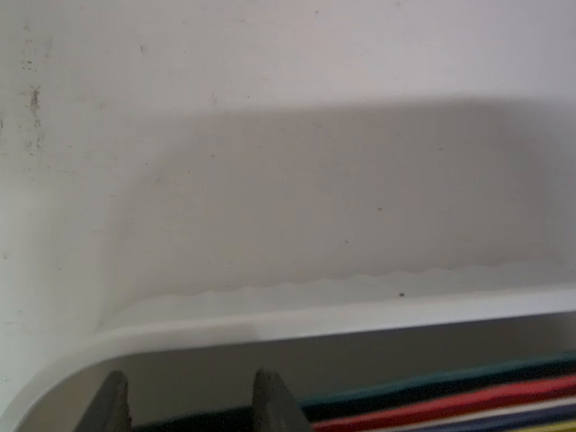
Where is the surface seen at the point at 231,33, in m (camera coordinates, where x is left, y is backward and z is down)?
(0.024, -0.152, -0.073)

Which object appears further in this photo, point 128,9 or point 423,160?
point 423,160

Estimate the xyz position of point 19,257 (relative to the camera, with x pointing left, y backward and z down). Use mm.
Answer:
(114, -141, 17)

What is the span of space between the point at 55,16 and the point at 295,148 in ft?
0.378

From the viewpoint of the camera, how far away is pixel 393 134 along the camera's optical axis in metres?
0.172

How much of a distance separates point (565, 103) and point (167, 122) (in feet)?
0.557

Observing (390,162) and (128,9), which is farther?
(390,162)

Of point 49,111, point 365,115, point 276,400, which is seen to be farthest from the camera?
point 365,115

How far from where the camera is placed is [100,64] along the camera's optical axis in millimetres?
140

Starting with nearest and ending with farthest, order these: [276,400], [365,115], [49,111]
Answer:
[276,400] < [49,111] < [365,115]

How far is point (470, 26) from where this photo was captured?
6.87 inches

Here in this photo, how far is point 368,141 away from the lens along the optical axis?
0.556 feet

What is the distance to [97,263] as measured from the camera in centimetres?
14.9

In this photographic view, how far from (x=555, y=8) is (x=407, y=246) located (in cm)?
11.3

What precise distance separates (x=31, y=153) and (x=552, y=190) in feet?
0.732

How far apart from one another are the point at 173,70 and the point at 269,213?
0.231 ft

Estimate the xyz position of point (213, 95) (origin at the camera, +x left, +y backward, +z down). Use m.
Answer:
(0.032, -0.153, -0.048)

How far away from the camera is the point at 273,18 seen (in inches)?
6.10

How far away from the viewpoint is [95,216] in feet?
0.481

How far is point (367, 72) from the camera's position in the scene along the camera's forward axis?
0.546 ft

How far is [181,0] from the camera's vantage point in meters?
0.145

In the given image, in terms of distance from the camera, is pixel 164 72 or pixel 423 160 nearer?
pixel 164 72

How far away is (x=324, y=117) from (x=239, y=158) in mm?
39
